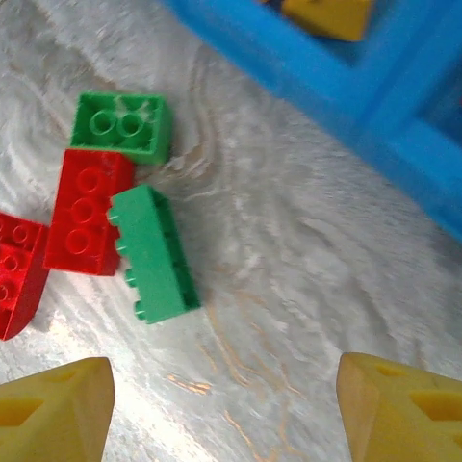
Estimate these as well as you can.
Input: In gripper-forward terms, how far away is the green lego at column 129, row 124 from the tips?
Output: Looks like 13.5 centimeters.
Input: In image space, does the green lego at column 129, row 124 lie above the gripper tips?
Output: Yes.
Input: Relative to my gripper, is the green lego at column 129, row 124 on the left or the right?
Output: Left for the green lego at column 129, row 124.
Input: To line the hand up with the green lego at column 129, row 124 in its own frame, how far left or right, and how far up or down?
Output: It's 4.9 centimeters to the left and 3.8 centimeters up.
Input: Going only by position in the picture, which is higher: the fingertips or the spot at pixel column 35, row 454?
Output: In the picture, the fingertips appear higher than the spot at pixel column 35, row 454.
